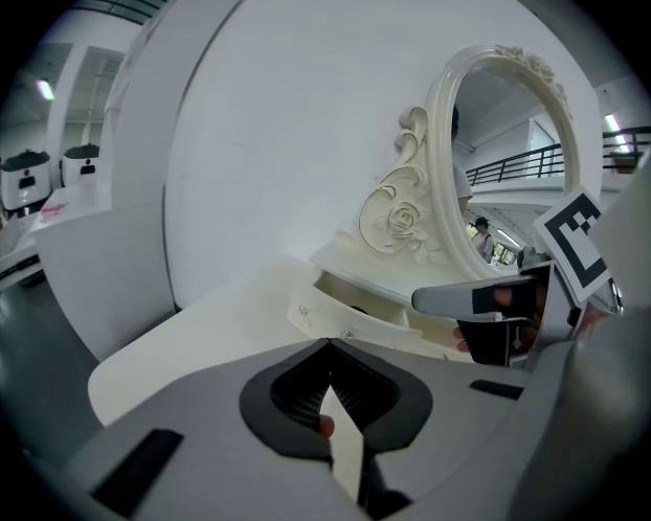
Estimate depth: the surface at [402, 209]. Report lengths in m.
About 0.272 m from the camera.
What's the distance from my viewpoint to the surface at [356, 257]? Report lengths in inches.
11.7 in or so.
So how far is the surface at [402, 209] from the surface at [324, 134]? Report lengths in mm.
~243 mm
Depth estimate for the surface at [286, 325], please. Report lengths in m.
Roughly 0.211 m from the viewpoint.
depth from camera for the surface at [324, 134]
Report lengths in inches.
It's roughly 12.0 in from the lens.
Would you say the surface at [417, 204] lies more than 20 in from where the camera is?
No.
